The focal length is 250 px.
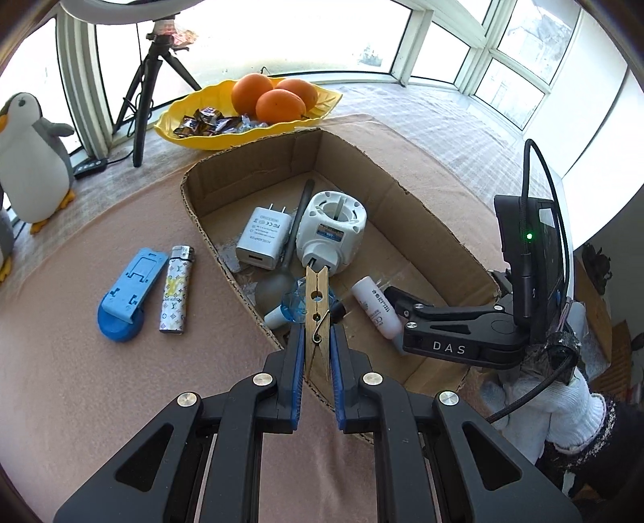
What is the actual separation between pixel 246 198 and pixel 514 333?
264mm

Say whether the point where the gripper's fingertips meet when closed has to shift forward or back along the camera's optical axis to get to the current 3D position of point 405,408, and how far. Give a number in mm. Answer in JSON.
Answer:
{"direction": "back", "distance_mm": 68}

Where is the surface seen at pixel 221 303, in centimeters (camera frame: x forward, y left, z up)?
(19.5, 8.0, -3.1)

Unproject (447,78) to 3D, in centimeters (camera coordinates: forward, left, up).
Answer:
(88.2, -68.7, 99.5)

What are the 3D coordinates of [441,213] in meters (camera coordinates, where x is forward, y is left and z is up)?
(0.303, -0.169, 0.073)

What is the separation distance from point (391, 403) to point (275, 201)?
0.752ft

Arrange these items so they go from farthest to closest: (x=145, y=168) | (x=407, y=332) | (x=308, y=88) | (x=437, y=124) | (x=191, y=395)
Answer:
(x=437, y=124) → (x=308, y=88) → (x=145, y=168) → (x=407, y=332) → (x=191, y=395)

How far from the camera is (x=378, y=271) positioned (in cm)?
23.2

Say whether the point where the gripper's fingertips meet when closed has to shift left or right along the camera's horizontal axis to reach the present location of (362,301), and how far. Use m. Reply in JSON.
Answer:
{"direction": "right", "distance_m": 0.037}

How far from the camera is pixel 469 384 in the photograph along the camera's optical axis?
0.190 m

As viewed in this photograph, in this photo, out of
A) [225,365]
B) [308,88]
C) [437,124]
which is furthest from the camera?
[437,124]

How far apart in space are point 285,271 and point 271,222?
43mm

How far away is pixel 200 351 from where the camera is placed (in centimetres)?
17.2

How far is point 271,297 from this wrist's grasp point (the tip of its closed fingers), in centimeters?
7.8

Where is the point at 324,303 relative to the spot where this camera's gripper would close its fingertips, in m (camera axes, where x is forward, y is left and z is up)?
(-0.008, -0.004, 0.017)

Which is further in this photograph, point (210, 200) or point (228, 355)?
point (210, 200)

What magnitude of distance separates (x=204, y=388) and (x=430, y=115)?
29.59 inches

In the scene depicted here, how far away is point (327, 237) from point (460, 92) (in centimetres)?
148.9

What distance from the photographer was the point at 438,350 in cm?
13.3

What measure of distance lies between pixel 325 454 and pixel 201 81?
579mm

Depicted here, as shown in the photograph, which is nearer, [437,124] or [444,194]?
[444,194]

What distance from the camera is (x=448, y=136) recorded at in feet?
1.579

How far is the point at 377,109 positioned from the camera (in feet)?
1.530

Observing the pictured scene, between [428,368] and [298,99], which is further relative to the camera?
[298,99]

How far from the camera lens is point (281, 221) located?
206mm

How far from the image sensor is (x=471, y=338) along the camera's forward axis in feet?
0.393

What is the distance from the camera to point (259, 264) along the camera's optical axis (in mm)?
200
